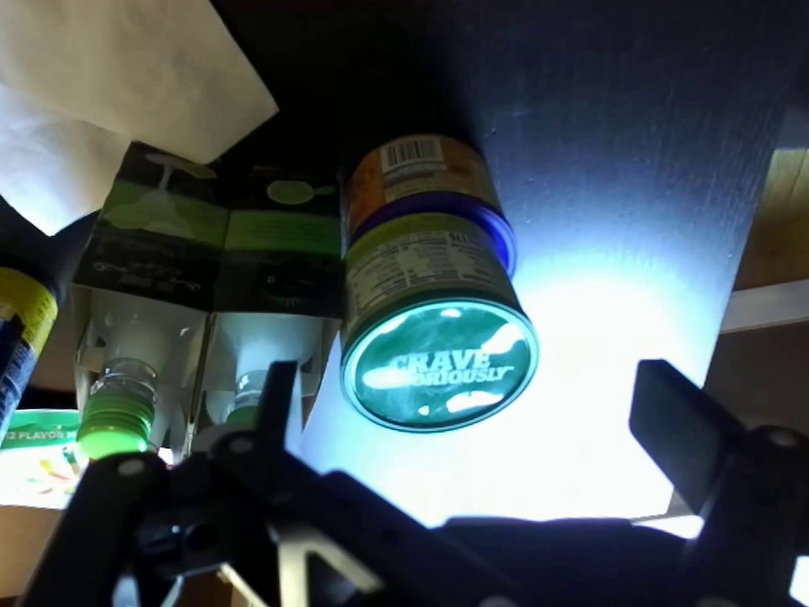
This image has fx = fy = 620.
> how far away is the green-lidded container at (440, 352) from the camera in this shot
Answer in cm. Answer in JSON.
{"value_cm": 24.7}
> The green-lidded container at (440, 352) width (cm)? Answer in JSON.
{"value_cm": 7.2}
